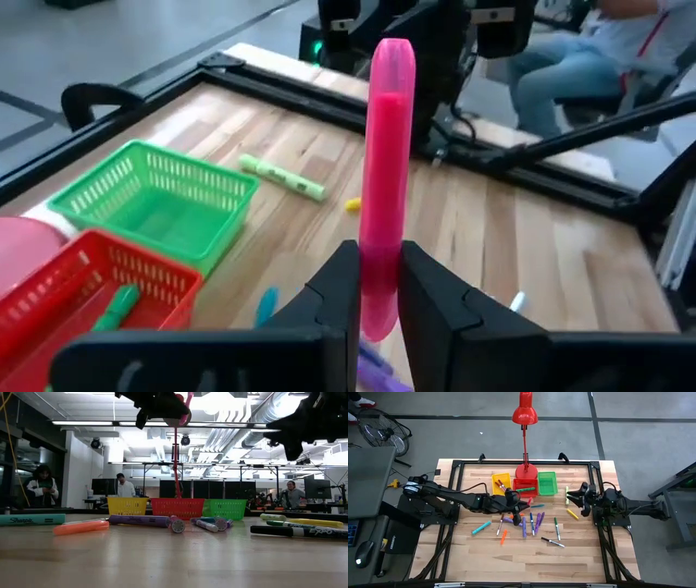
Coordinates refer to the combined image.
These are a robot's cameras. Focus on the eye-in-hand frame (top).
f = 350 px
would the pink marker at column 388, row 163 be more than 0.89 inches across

No

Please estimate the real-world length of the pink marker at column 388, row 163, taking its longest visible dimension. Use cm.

Somewhere around 8.6 centimeters.

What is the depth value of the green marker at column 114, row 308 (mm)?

Around 288 millimeters.

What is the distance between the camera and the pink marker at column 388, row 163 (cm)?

I'd estimate 8.8 centimeters.

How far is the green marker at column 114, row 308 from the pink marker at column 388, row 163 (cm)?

Just about 30.2 centimeters.

